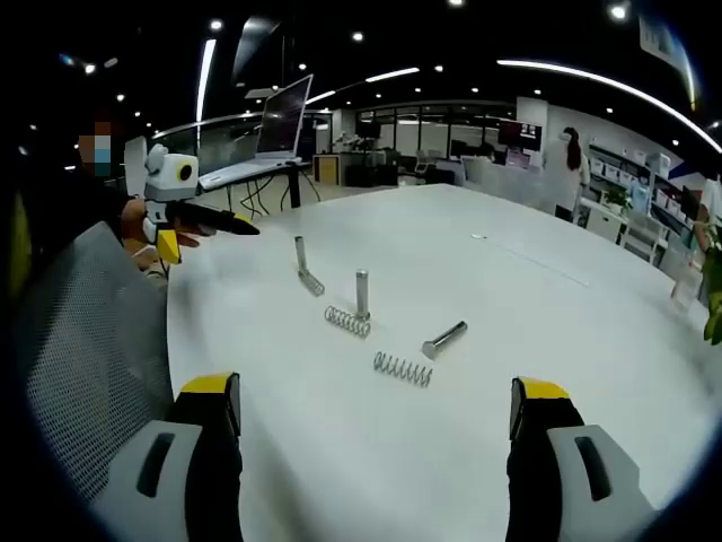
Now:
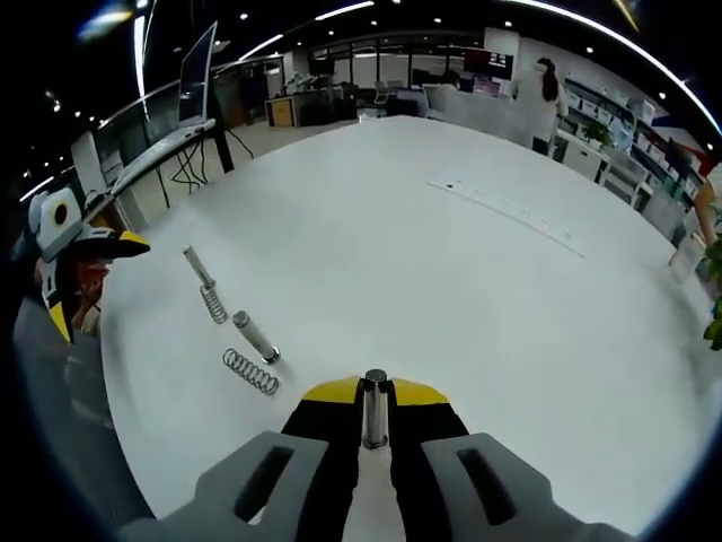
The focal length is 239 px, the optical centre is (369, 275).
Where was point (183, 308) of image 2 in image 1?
[277, 285]
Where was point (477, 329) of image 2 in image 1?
[507, 315]
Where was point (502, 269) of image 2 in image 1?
[523, 287]
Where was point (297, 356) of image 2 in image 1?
[384, 318]
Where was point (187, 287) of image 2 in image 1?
[279, 273]
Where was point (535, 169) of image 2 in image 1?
[554, 230]
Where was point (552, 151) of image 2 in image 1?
[576, 219]
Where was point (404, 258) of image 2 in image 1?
[455, 274]
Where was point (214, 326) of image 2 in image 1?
[310, 297]
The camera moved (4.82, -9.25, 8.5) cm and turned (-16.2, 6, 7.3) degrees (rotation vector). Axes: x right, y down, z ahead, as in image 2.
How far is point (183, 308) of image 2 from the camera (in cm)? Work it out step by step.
Match in image 1: (277, 285)
Lens distortion: too large to triangulate
Depth by eye ≈ 20.9 cm
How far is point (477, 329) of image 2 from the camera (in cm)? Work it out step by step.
Match in image 1: (507, 315)
Lens distortion: too large to triangulate
Depth by eye ≈ 18.9 cm
